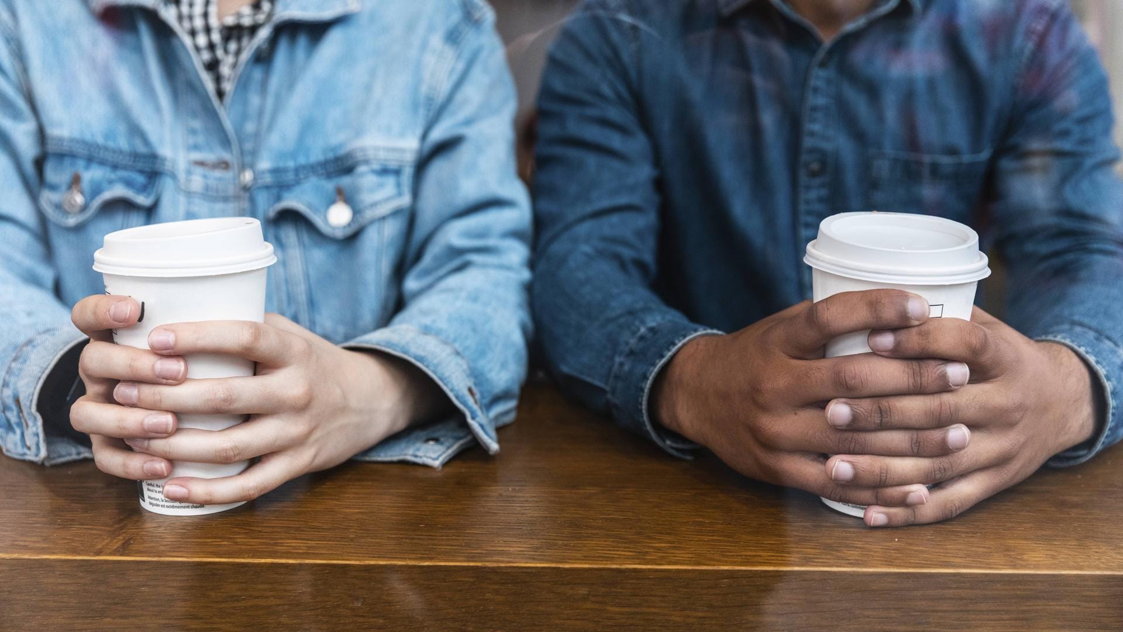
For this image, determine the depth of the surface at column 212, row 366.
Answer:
Depth: 60 cm.
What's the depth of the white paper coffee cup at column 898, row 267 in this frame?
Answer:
Close to 57 cm.
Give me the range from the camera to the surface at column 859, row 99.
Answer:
Approximately 73 cm.
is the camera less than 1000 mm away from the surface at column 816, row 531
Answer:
yes
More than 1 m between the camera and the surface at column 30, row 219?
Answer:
no
